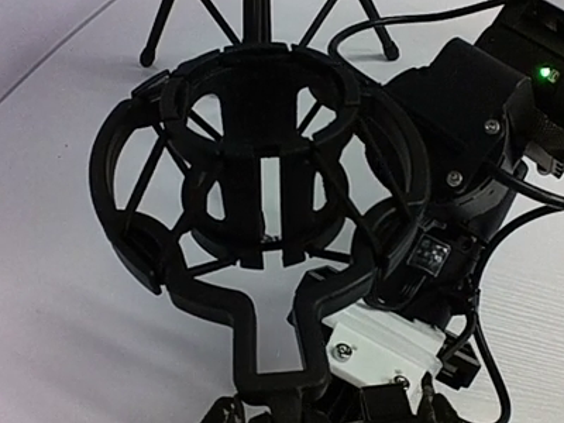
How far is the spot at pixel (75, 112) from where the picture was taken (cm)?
Around 52.8 centimetres
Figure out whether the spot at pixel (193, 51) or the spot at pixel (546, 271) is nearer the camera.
The spot at pixel (546, 271)
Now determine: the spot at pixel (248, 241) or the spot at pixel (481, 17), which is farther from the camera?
The spot at pixel (481, 17)
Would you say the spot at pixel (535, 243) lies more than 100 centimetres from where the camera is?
No
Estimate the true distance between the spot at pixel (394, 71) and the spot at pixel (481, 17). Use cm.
Around 21.9 centimetres
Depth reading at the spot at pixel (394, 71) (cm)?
Around 55.4 centimetres
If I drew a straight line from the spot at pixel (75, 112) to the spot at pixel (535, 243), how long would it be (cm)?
Around 51.6 centimetres
